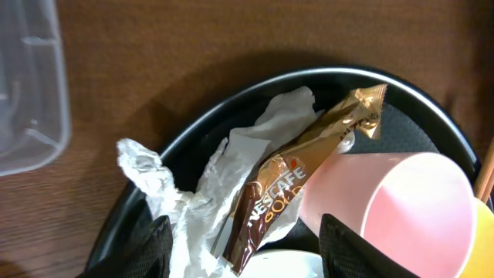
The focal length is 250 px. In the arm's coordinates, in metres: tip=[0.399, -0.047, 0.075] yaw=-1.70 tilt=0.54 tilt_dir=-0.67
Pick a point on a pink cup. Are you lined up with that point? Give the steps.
Pink cup: at (398, 196)
Spot straight below the gripper: (222, 201)
Offset right in the picture ≈ 0.113 m
Offset up in the picture ≈ -0.001 m
Picture right, in the arm's axes = (cos(yaw), sin(yaw)) = (cos(-1.70), sin(-1.70)) = (-0.129, -0.992)
Picture up, in the arm's axes = (-sin(yaw), cos(yaw)) = (0.992, -0.129)
Move = offset right · picture right + offset up · picture up = 0.113 · (-0.129, -0.992) + (-0.001) · (0.992, -0.129) = (-0.016, -0.112) m
Goal = tip + move = (0.399, -0.047) + (-0.016, -0.112) = (0.383, -0.159) m
Length of the move = √((-0.016)² + (-0.112)²) = 0.113 m
Lined up (within 0.02 m)? 0.113 ≥ 0.02, so no
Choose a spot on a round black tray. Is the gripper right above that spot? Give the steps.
Round black tray: at (412, 111)
Spot straight below the gripper: (222, 201)
Offset right in the picture ≈ 0.181 m
Offset up in the picture ≈ 0.061 m
Picture right, in the arm's axes = (cos(yaw), sin(yaw)) = (cos(-1.70), sin(-1.70)) = (-0.129, -0.992)
Picture up, in the arm's axes = (-sin(yaw), cos(yaw)) = (0.992, -0.129)
Move = offset right · picture right + offset up · picture up = 0.181 · (-0.129, -0.992) + 0.061 · (0.992, -0.129) = (0.037, -0.187) m
Goal = tip + move = (0.399, -0.047) + (0.037, -0.187) = (0.436, -0.234) m
Length of the move = √(0.037² + (-0.187)²) = 0.191 m
Lined up (within 0.02 m)? 0.191 ≥ 0.02, so no
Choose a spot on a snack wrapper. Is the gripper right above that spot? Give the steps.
Snack wrapper: at (285, 170)
Spot straight below the gripper: (222, 201)
Offset right in the picture ≈ 0.037 m
Offset up in the picture ≈ 0.017 m
Picture right, in the arm's axes = (cos(yaw), sin(yaw)) = (cos(-1.70), sin(-1.70)) = (-0.129, -0.992)
Picture up, in the arm's axes = (-sin(yaw), cos(yaw)) = (0.992, -0.129)
Move = offset right · picture right + offset up · picture up = 0.037 · (-0.129, -0.992) + 0.017 · (0.992, -0.129) = (0.012, -0.039) m
Goal = tip + move = (0.399, -0.047) + (0.012, -0.039) = (0.411, -0.086) m
Length of the move = √(0.012² + (-0.039)²) = 0.041 m
Lined up (within 0.02 m)? 0.041 ≥ 0.02, so no
